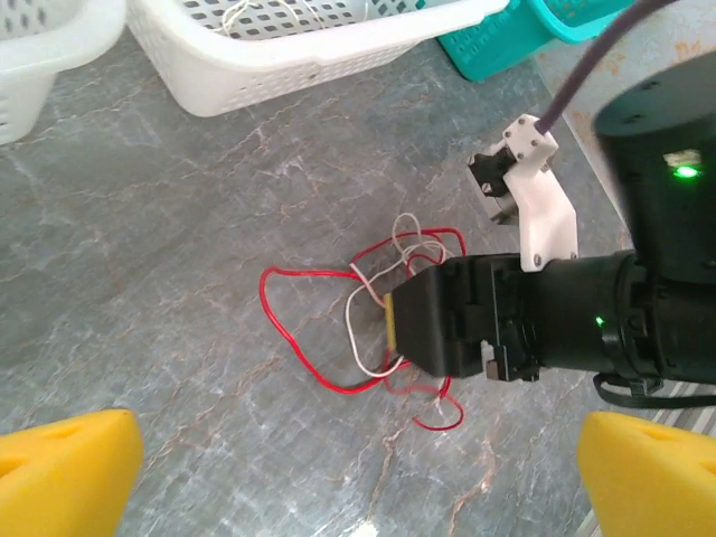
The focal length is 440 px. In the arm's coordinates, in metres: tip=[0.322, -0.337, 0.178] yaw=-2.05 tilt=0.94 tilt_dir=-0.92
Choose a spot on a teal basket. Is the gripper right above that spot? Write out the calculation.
Teal basket: pixel (483, 49)
Where the gripper would land: (203, 436)
Offset right in the image ~ 0.192 m
Offset up in the image ~ 0.317 m
Image right, in the arm's axes = (cos(yaw), sin(yaw)) = (cos(-2.05), sin(-2.05)) = (-0.461, -0.887)
Image up, in the arm's axes = (-sin(yaw), cos(yaw)) = (0.887, -0.461)
Move = offset right * image right + offset up * image up = 0.192 * (-0.461, -0.887) + 0.317 * (0.887, -0.461) = (0.193, -0.316) m
Goal = tip + move = (0.322, -0.337) + (0.193, -0.316) = (0.515, -0.653) m
Length of the move = sqrt(0.193**2 + (-0.316)**2) = 0.370 m
Lined up (within 0.02 m)? 0.370 >= 0.02, so no
